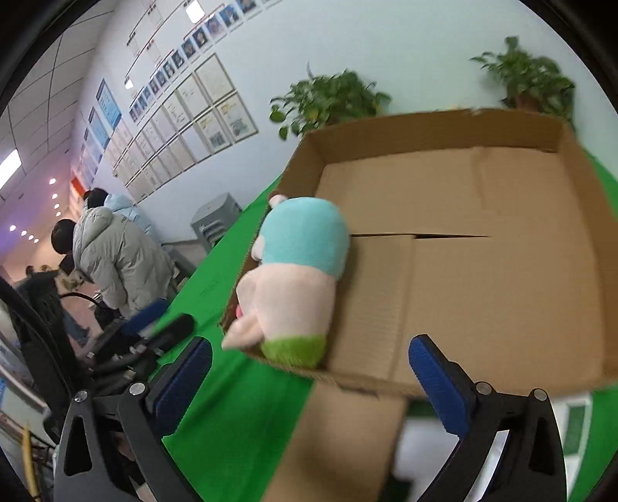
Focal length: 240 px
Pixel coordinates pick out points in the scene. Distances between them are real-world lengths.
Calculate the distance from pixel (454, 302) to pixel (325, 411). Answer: About 156 millimeters, straight-line.
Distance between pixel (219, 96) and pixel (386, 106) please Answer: Close to 1252 millimeters.
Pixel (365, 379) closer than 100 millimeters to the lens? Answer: No.
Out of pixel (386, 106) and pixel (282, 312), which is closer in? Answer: Pixel (282, 312) is closest.
